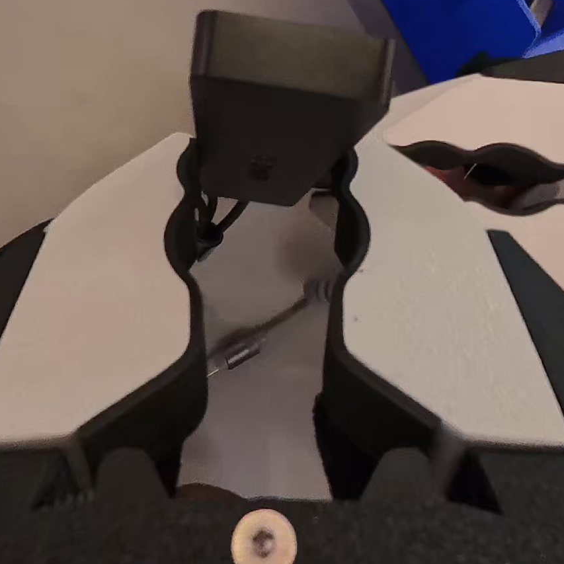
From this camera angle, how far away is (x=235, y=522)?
0.056 metres

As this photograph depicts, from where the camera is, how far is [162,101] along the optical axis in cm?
28.4

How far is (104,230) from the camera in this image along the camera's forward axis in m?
0.092

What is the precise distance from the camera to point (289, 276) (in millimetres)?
304

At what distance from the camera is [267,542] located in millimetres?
58

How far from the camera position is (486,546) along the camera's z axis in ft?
0.182

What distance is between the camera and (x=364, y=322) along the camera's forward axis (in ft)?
0.258

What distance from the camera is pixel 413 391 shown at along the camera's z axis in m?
0.071
